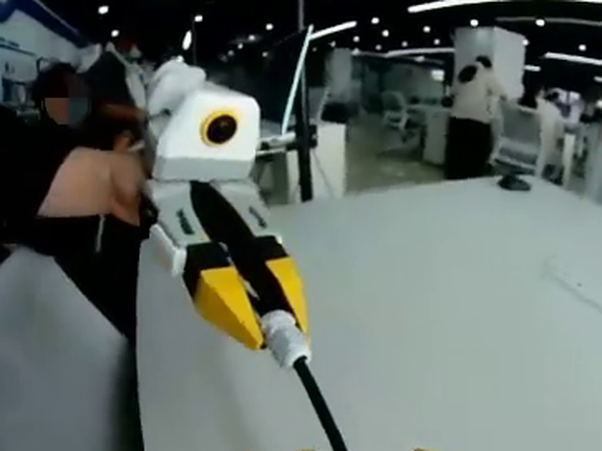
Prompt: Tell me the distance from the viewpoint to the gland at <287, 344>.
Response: Roughly 16.1cm.

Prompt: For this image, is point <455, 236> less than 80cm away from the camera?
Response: Yes.

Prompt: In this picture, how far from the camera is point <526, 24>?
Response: Roughly 415.2cm.

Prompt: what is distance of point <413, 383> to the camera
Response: Roughly 29.1cm.

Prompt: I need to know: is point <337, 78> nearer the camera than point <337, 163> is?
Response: No.

